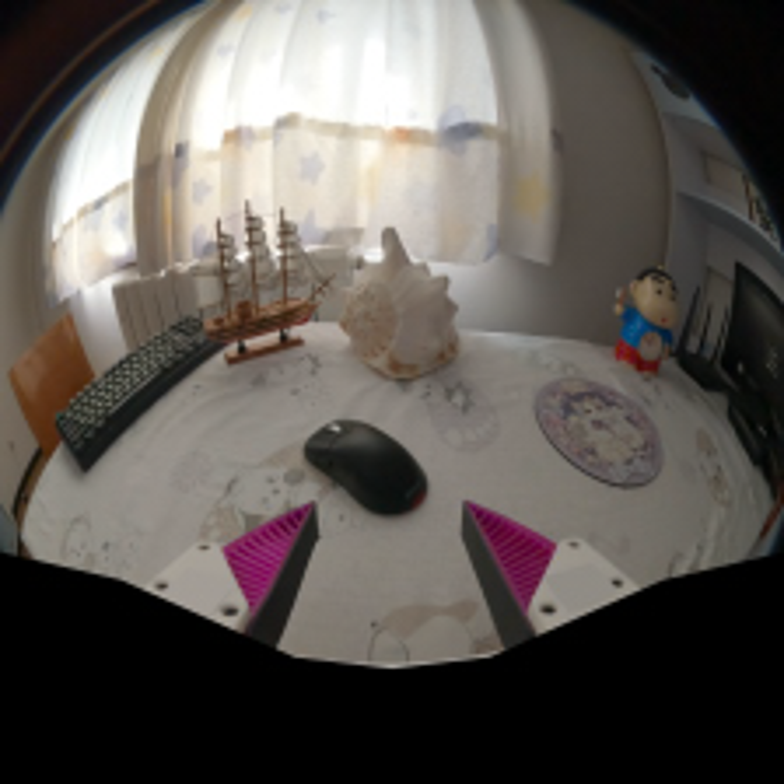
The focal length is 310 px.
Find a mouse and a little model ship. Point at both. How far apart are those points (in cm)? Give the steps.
Mouse: at (369, 463), depth ≈ 25.5 cm
Little model ship: at (243, 320), depth ≈ 39.9 cm
Gap across the image ≈ 25.6 cm
Depth gap = 39.9 - 25.5 = 14.4 cm
Total distance = sqrt(gap across the image^2 + depth gap^2) = sqrt(25.6^2 + 14.4^2) = 29.4 cm
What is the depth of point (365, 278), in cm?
42.9
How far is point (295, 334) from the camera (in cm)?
51.5
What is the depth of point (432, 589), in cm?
18.9
